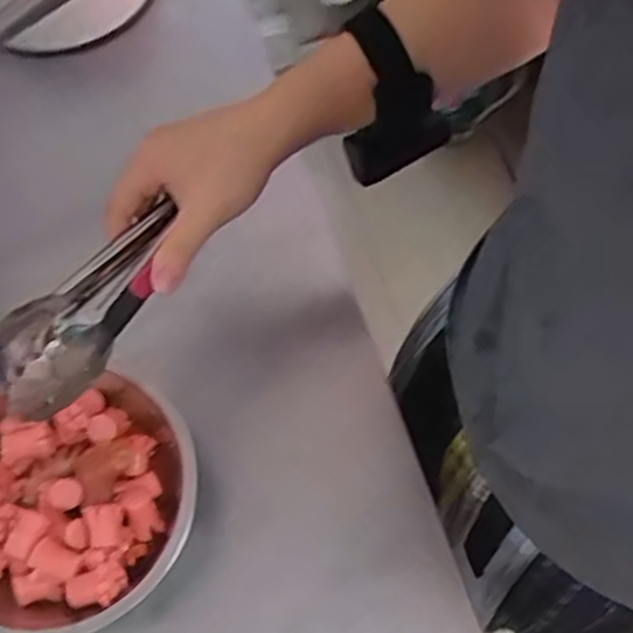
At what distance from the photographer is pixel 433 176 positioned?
69.5 centimetres

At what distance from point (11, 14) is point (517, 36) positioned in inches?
14.29

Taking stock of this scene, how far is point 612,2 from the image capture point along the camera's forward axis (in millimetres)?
268

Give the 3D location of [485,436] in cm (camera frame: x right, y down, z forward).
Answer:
(10.8, 7.8, 46.8)

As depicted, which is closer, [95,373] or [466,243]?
[95,373]

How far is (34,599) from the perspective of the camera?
0.514m

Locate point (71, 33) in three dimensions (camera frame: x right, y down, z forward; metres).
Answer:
(-0.215, -0.240, 0.737)

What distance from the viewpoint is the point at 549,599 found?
0.575 metres

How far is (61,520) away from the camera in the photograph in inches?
21.03

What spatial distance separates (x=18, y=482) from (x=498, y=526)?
365 millimetres

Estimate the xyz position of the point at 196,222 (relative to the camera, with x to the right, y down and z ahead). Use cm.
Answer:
(-7.2, -5.2, 48.0)

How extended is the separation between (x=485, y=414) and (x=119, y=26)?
516mm

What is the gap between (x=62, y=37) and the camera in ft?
2.399

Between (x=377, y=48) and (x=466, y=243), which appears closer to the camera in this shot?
(x=377, y=48)

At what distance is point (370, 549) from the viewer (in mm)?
527

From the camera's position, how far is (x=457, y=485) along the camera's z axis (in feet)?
2.095

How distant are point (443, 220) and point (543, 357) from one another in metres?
0.314

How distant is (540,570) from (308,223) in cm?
35.0

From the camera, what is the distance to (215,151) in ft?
1.608

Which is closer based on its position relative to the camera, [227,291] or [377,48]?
[377,48]

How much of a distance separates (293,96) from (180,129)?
0.237 feet
